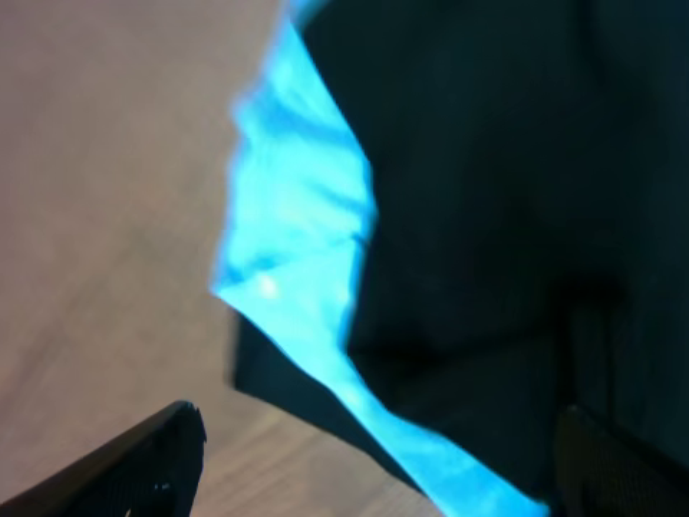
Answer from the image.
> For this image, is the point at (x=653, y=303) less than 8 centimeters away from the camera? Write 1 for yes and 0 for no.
0
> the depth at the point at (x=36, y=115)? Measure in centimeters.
Approx. 25.3 centimeters.
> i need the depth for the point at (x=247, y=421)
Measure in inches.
Approx. 10.3 inches.
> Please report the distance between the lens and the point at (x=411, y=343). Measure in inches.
Approx. 8.5 inches.
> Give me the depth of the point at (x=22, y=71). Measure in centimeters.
Approx. 25.0 centimeters.
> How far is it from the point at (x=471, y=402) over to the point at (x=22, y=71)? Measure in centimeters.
Approx. 28.1 centimeters.
